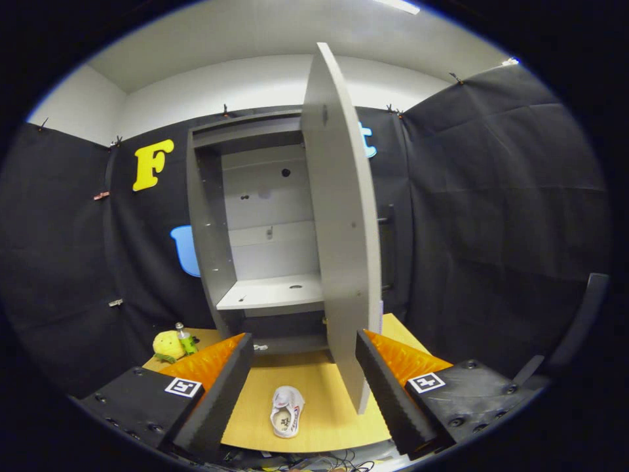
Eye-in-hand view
(1) How far away from the viewer does the wooden board near (325,387) sit? A rough figure will do.
Solution: That's 0.50m.
(2) Find the depth of pixel (402,176). A rough figure will do.
Solution: Close to 1.16m.
(3) Camera-to-pixel (292,318) range? A rough figure will do.
Solution: 0.79m, roughly.
(4) How far does the camera sit from pixel (178,221)? A rough figure will do.
Solution: About 0.91m.
